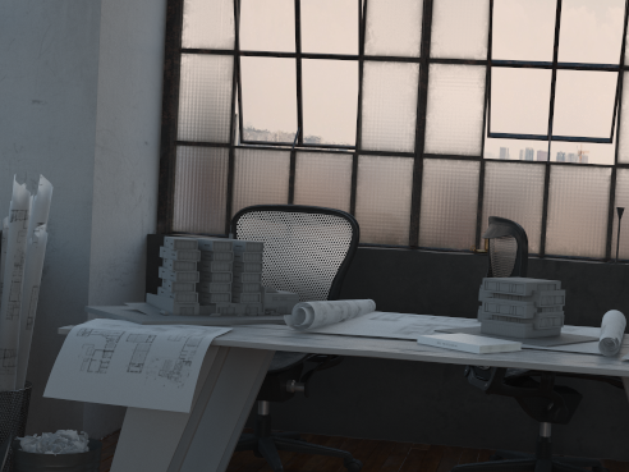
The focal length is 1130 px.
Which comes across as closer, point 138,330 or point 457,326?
point 138,330

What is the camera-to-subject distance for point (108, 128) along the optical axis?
16.3ft

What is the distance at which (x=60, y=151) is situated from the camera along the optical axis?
191 inches

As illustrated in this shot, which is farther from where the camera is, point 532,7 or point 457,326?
point 532,7

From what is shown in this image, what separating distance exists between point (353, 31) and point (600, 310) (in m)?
1.75

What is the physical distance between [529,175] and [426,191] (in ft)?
1.62

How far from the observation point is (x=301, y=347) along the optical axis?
3.12m

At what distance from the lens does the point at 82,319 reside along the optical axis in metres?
4.85

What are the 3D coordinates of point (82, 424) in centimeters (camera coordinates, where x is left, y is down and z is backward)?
(98, 80, -486)

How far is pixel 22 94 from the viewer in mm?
4883

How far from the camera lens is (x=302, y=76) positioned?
219 inches

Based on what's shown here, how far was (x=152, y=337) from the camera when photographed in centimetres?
318

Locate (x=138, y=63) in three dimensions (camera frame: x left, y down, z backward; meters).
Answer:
(0.80, -0.79, -5.28)

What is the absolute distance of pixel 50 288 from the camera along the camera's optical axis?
4.88 metres

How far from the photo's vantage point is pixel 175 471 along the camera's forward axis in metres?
3.41

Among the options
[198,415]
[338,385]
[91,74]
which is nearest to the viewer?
[198,415]

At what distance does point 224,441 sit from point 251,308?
0.56 meters

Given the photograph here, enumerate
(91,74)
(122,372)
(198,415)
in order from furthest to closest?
(91,74), (198,415), (122,372)

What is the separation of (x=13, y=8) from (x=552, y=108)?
250 centimetres

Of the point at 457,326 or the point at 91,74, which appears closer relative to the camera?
the point at 457,326

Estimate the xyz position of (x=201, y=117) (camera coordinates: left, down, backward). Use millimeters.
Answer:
(551, -581, -5619)

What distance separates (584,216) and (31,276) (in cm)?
260

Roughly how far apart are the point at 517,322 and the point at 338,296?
1.32 metres
